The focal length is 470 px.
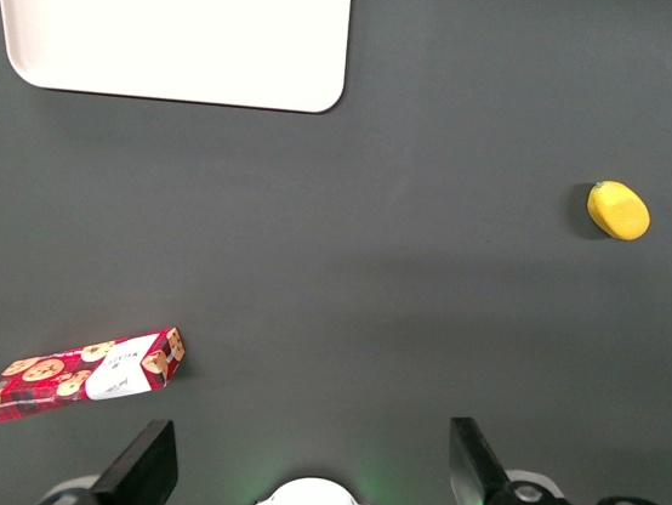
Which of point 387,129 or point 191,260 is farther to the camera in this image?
point 191,260

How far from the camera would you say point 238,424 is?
686mm

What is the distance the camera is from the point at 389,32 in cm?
54.0

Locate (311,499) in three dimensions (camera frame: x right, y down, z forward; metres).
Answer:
(-0.037, 0.365, 0.679)

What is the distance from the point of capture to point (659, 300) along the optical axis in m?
0.62

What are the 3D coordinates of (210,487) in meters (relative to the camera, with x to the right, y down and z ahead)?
(-0.195, 0.365, 0.718)

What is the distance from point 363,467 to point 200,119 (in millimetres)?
543

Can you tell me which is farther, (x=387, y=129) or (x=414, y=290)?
(x=414, y=290)

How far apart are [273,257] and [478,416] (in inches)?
14.79

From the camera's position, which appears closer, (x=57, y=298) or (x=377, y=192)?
(x=377, y=192)

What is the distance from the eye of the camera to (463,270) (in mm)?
614

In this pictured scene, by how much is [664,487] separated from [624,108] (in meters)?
0.58

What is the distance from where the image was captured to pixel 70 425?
27.30 inches

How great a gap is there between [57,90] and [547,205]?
2.002ft

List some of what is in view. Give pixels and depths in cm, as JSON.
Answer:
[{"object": "red cookie box", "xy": [84, 375], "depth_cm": 59.4}]

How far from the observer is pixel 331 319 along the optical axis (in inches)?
25.07

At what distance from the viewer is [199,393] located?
67.3 cm

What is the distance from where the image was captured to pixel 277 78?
0.55 meters
